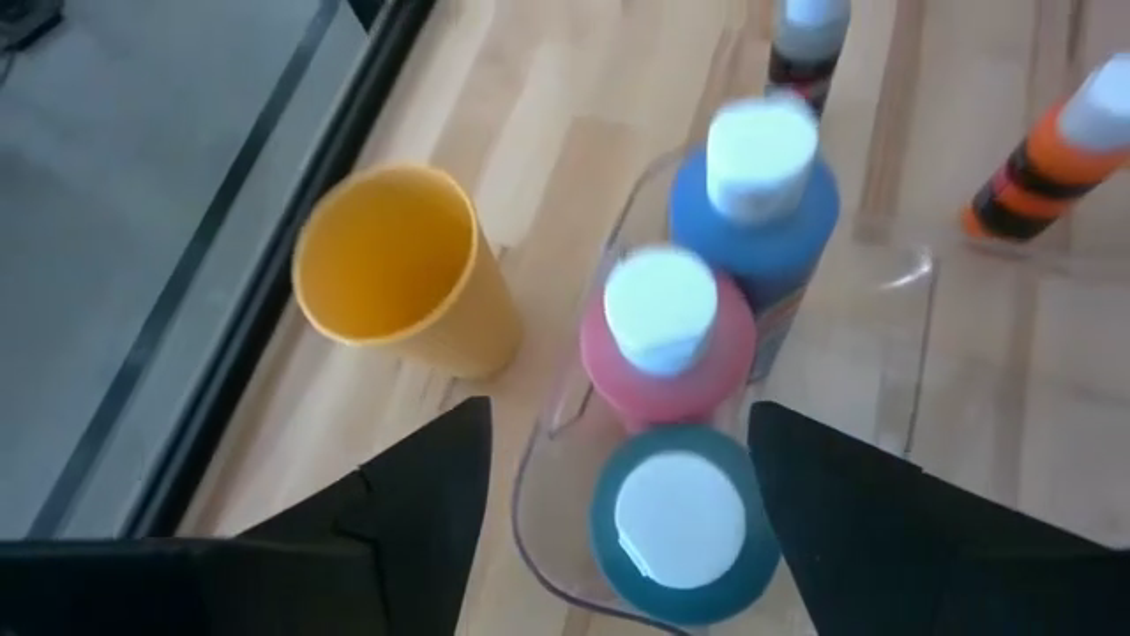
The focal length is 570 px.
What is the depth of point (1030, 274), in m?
0.279
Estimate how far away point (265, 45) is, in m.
1.776
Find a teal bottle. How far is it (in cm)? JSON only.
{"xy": [680, 520], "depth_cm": 12.0}
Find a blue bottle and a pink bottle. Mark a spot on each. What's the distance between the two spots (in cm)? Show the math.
Blue bottle: at (760, 202), depth: about 14.7 cm
Pink bottle: at (666, 345), depth: about 13.4 cm
Gap across the image: about 4.5 cm
Depth gap = 14.7 - 13.4 = 1.3 cm
Straight-line distance = sqrt(gap across the image^2 + depth gap^2) = sqrt(4.5^2 + 1.3^2) = 4.7 cm
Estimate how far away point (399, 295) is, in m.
0.289
